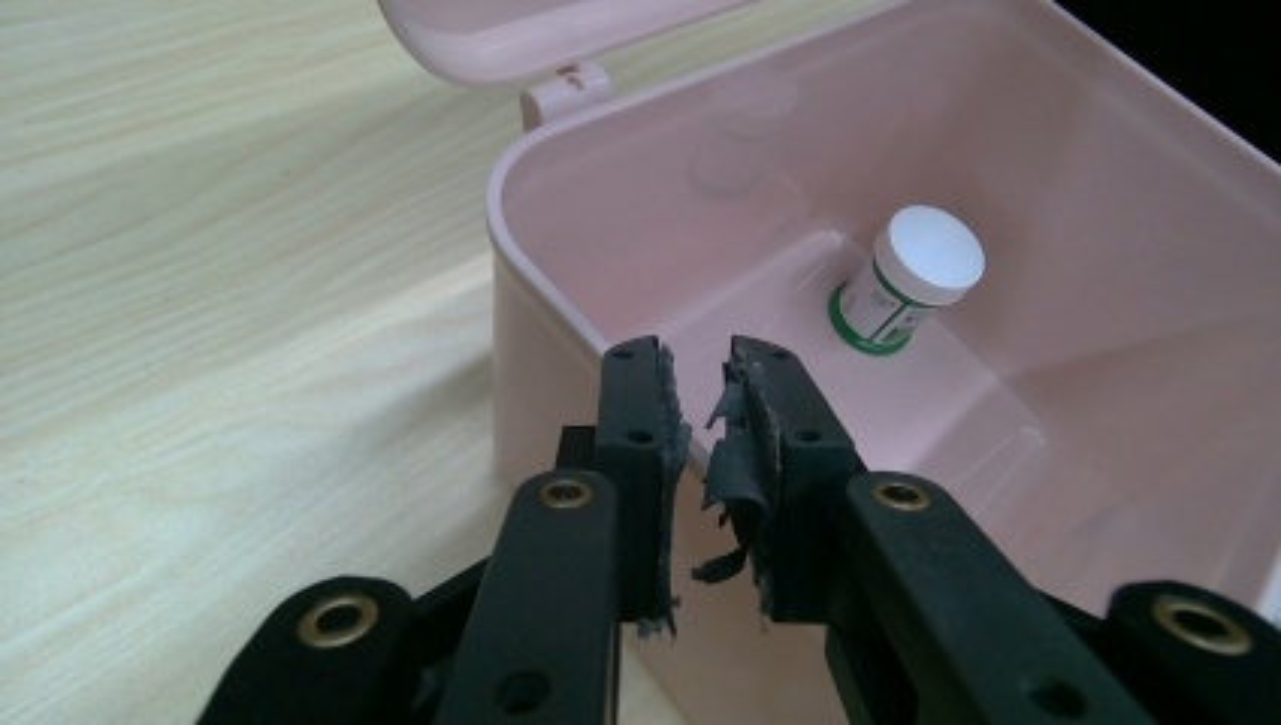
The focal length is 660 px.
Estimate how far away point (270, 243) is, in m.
0.256
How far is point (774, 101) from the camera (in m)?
0.194
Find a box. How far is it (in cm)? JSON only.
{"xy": [1080, 400], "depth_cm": 27.0}
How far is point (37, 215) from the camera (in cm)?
24.1
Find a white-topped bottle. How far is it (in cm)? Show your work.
Pixel: (922, 270)
Endpoints: (845, 338), (959, 225)
Apparent size = √((959 − 845)² + (338 − 225)²) = 161 px
Real size ≈ 6.3 cm
Depth = focal length × real size ÷ apparent size = 660 × 6.3 ÷ 161 = 25.8 cm
